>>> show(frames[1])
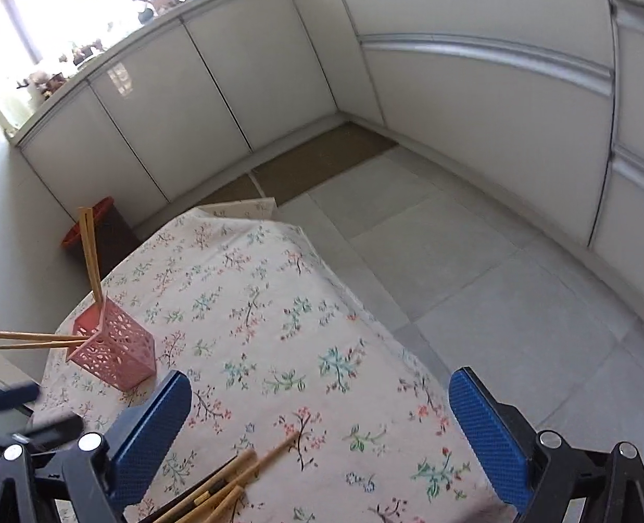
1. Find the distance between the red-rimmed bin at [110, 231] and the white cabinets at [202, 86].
Best guess: 61.7 centimetres.
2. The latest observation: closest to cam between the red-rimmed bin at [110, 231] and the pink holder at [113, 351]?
The pink holder.
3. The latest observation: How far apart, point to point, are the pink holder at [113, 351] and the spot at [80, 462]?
The distance is about 32.4 centimetres.
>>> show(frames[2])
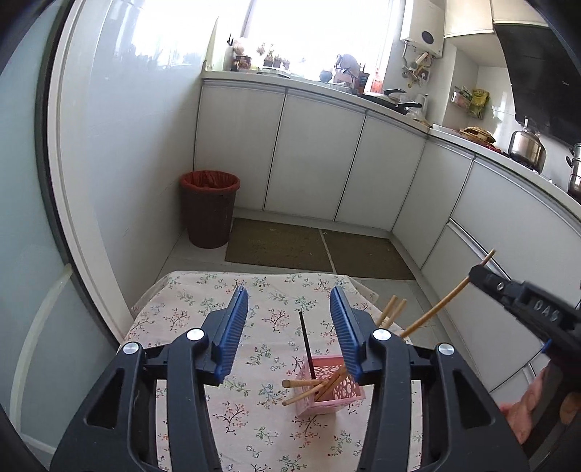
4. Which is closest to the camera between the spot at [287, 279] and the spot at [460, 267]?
The spot at [287, 279] is in front.
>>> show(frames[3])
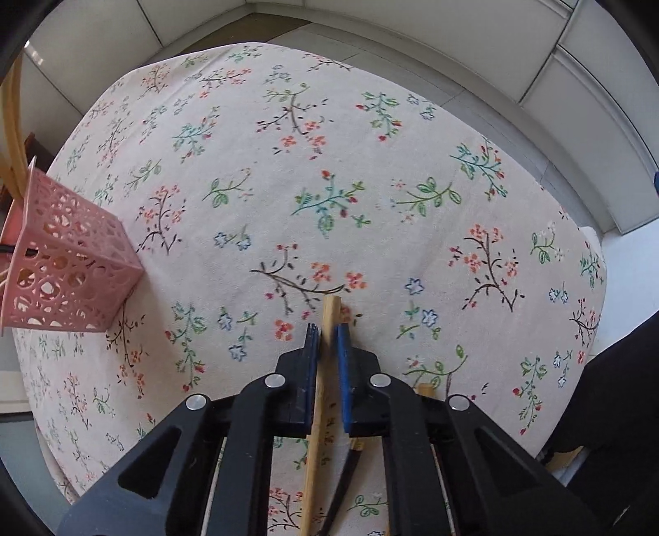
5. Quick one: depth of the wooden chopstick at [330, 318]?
Around 12.5 centimetres.
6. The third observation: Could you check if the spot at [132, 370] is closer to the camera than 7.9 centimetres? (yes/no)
no
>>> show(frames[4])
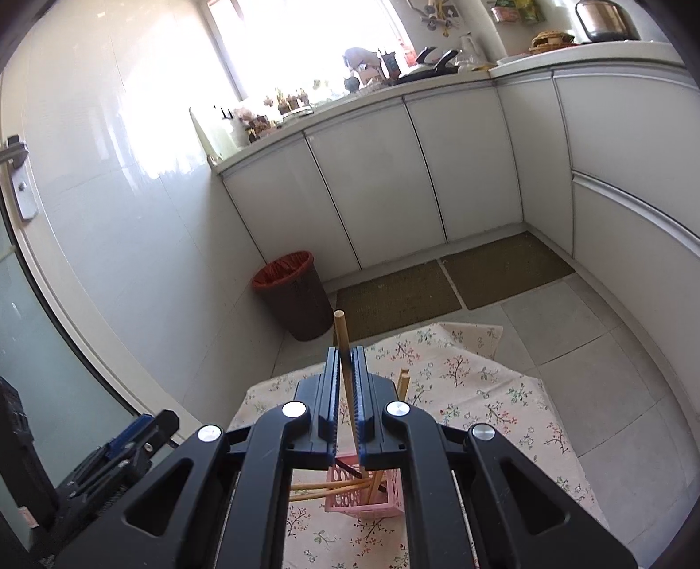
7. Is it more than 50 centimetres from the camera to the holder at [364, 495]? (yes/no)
no
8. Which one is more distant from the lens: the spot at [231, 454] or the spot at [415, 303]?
Looks like the spot at [415, 303].
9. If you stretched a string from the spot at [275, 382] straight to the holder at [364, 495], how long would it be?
The distance is about 35.2 centimetres.
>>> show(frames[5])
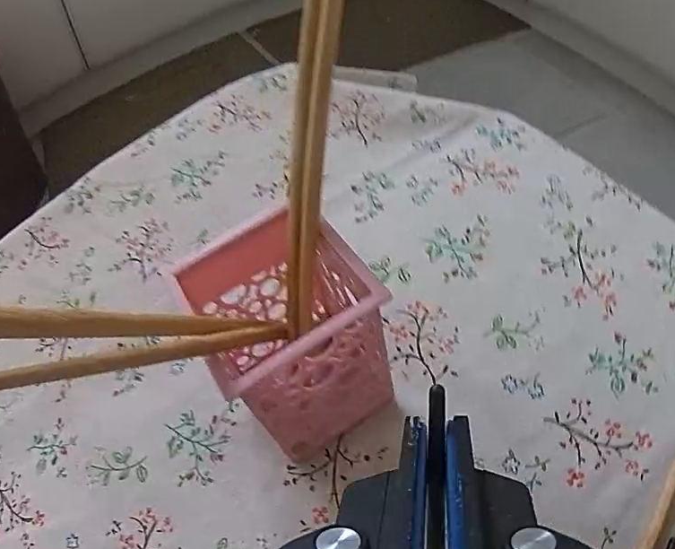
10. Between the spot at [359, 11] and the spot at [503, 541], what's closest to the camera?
It looks like the spot at [503, 541] is nearer.
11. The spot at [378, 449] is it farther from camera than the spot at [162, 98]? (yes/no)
no
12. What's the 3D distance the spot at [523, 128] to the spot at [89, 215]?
They're about 36.3 centimetres apart.
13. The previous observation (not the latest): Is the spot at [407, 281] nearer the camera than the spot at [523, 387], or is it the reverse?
The spot at [523, 387] is nearer the lens.
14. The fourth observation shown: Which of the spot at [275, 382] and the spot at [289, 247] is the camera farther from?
The spot at [289, 247].
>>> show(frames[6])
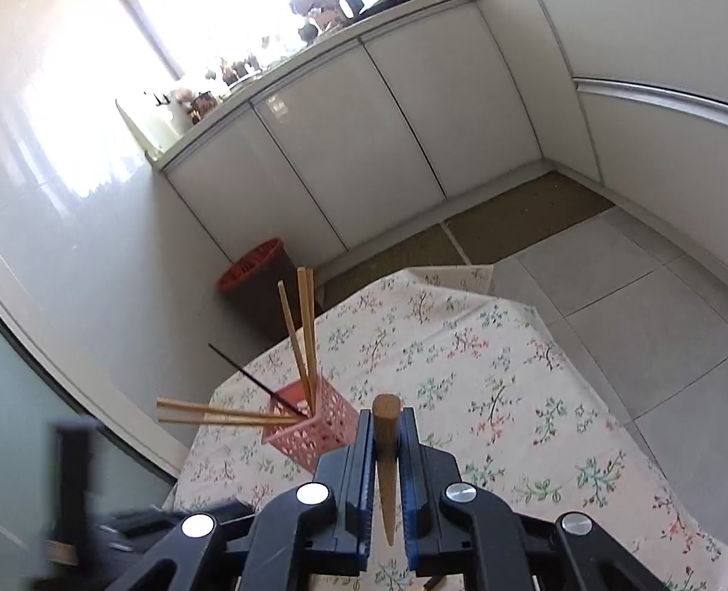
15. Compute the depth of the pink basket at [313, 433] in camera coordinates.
Estimated at 35.1 centimetres.
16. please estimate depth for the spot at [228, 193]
Its depth is about 120.8 centimetres.
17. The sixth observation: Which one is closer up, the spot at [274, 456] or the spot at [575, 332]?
The nearer one is the spot at [274, 456].
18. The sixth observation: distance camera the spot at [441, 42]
It's about 96.8 centimetres away.
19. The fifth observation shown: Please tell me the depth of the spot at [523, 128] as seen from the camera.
It's about 42.4 centimetres away.
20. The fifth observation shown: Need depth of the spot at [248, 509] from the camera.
27.2 centimetres, roughly.
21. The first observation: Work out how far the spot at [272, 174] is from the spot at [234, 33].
Looks like 59.2 centimetres.
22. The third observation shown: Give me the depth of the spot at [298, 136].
The camera is 15.4 centimetres from the spot at [298, 136].
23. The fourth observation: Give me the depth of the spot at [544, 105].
55.0 centimetres from the camera.
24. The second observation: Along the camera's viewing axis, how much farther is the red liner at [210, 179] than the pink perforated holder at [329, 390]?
The red liner at [210, 179] is farther by 71.7 centimetres.
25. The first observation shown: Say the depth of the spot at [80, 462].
Roughly 4.9 centimetres from the viewpoint.
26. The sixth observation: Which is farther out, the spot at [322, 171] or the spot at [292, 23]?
I think the spot at [292, 23].
